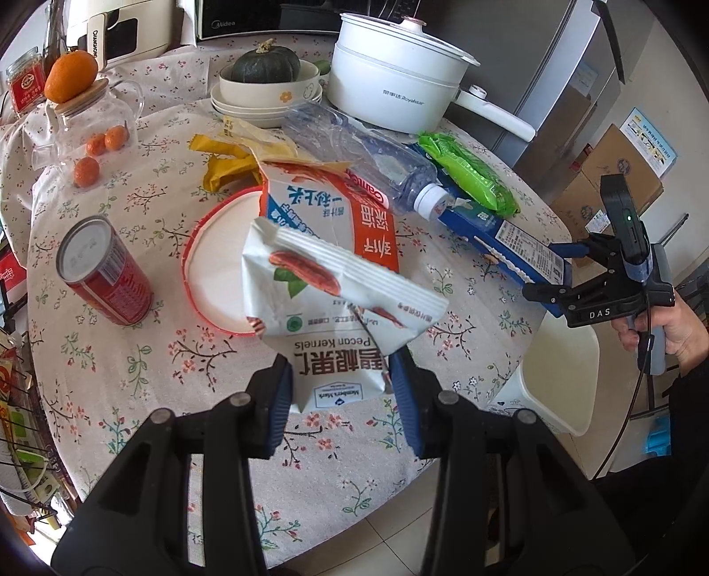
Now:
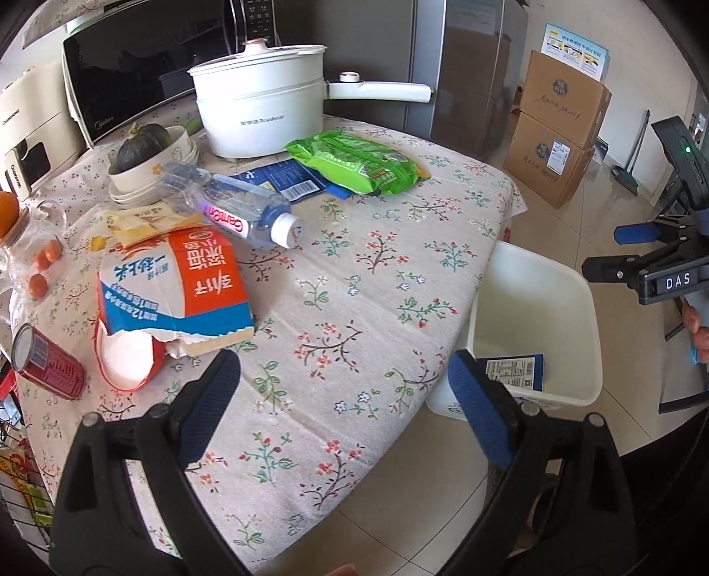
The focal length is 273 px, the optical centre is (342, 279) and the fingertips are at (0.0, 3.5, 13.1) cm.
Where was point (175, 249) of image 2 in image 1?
[347, 195]
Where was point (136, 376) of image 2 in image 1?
[243, 318]
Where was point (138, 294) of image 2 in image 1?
[310, 227]
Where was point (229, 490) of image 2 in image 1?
[350, 455]
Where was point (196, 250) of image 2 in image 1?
[366, 206]
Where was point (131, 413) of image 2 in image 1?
[227, 361]
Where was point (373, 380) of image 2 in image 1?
[480, 369]
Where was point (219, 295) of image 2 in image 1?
[381, 258]
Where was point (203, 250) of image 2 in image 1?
[373, 209]
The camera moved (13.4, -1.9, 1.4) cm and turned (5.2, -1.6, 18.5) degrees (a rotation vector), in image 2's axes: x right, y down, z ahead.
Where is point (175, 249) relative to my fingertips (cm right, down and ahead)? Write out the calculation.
In image 1: (347, 195)
Lens distortion: too large to triangulate
Estimated depth ≈ 19.9 cm
Right of the camera ≈ -14.2 cm
Down from the camera ≈ -2.5 cm
From the fingertips = (right, down, depth) - fingertips = (-14.2, -2.5, 19.9) - (0.0, 3.5, 13.1) = (-14.2, -6.0, 6.8) cm
Would closing now pinch that exact spot? no
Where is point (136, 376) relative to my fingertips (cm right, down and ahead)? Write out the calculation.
In image 1: (243, 318)
Lens distortion: too large to triangulate
Estimated depth ≈ 17.3 cm
Right of the camera ≈ -17.7 cm
Down from the camera ≈ 8.4 cm
From the fingertips = (right, down, depth) - fingertips = (-17.7, 8.4, 17.3) - (0.0, 3.5, 13.1) = (-17.7, 4.9, 4.2) cm
Would closing now pinch that exact spot? no
